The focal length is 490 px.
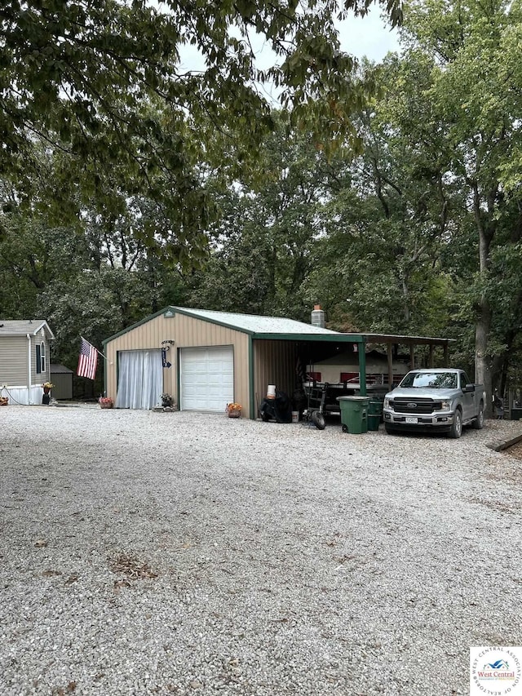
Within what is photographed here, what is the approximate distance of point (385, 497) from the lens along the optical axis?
6.14 m

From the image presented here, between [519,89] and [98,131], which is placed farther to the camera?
[519,89]

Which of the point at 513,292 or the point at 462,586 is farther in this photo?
the point at 513,292

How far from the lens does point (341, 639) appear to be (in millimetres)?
2887

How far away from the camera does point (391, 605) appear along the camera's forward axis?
10.9ft

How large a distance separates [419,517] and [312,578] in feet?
6.81

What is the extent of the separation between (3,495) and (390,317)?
17.4m

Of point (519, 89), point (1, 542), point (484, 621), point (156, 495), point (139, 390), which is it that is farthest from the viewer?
point (139, 390)

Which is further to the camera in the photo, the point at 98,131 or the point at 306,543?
the point at 98,131

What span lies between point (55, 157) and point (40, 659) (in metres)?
6.86

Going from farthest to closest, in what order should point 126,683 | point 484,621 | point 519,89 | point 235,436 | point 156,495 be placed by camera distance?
point 519,89, point 235,436, point 156,495, point 484,621, point 126,683

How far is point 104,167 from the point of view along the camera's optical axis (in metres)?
6.64

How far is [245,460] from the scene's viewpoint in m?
8.30

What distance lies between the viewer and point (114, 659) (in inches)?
103

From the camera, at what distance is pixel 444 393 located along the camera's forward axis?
11.6 m

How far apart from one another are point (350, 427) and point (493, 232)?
1141 centimetres

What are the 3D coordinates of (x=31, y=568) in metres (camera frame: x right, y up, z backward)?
(-1.72, -1.65, -3.70)

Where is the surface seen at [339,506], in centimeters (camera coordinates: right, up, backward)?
(90, -181, -562)

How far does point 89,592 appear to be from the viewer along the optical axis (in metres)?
3.33

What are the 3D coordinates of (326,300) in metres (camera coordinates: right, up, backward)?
(3.31, 2.38, -24.81)

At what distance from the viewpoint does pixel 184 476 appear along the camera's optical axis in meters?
6.84

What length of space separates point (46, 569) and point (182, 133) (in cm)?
555

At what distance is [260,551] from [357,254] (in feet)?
67.1
